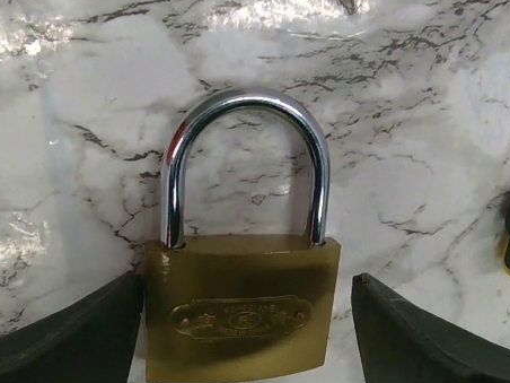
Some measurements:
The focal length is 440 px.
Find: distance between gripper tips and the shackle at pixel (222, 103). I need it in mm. 59 mm
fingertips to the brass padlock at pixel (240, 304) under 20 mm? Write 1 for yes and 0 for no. 1
